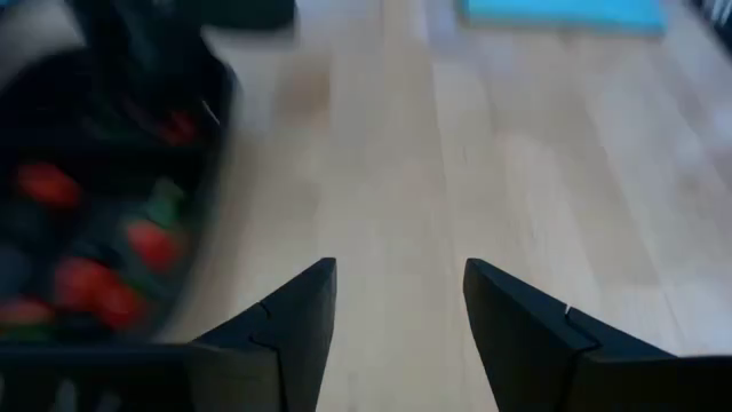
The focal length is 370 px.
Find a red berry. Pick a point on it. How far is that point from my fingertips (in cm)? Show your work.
Where the fingertips would meet: at (403, 274), depth ≈ 11.0 cm
Red berry: at (151, 239), depth ≈ 20.3 cm
Ahead = object depth - fingertip depth = 20.3 - 11.0 = 9.3 cm
Right of the fingertips ≈ -13.0 cm
Down from the fingertips ≈ -0.2 cm
Straight-line distance = √(ahead² + right² + down²) = √(9.3² + (-13.0)² + (-0.2)²) = 16.0 cm
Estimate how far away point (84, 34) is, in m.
0.215
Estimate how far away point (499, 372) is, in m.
0.082
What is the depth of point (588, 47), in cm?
36.6
